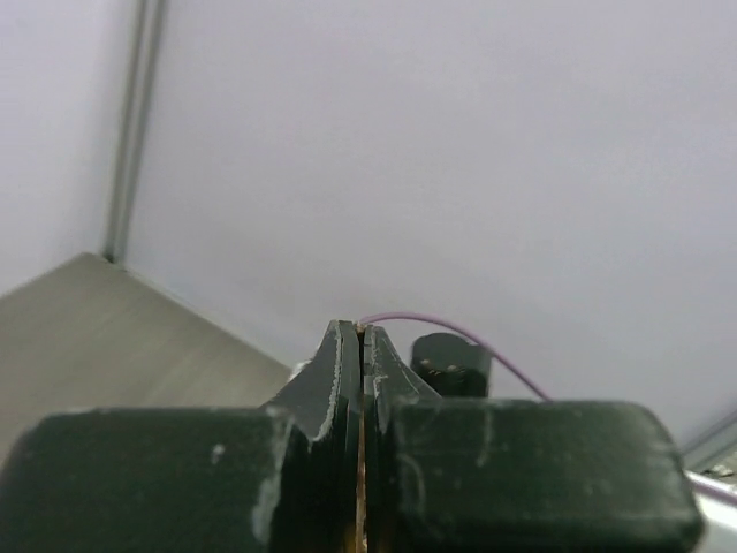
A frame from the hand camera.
**Question:** How far back from the lens is the point at (630, 258)?
A. 128.6 cm B. 60.8 cm
**Answer:** B.

**Question:** When you look at this photo, can you tell me which of the two, the point at (297, 62) or the point at (621, 96), is positioned farther away from the camera that took it?
A. the point at (621, 96) B. the point at (297, 62)
**Answer:** B.

**Question:** Please compute the straight-line distance between the point at (631, 214) and the point at (297, 62).
A. 101.3 cm B. 48.4 cm C. 211.9 cm D. 23.2 cm
**Answer:** B.

**Question:** which one closer to camera, the point at (685, 110) or the point at (374, 188)?
A. the point at (685, 110) B. the point at (374, 188)
**Answer:** A.

**Question:** Camera-to-point at (631, 214) range?
A. 58.2 cm B. 82.1 cm C. 115.9 cm D. 41.2 cm
**Answer:** A.

**Question:** Distance of the point at (548, 290) from camera < 30 cm?
A. Yes B. No
**Answer:** B.

